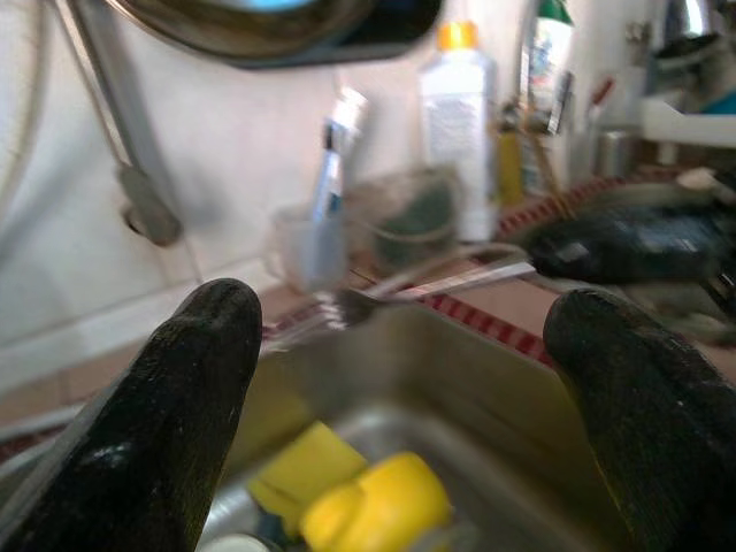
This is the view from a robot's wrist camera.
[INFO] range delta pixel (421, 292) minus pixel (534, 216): -0.16 meters
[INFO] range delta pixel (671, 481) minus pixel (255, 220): -0.40 meters
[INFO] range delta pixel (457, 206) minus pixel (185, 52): 0.09 meters
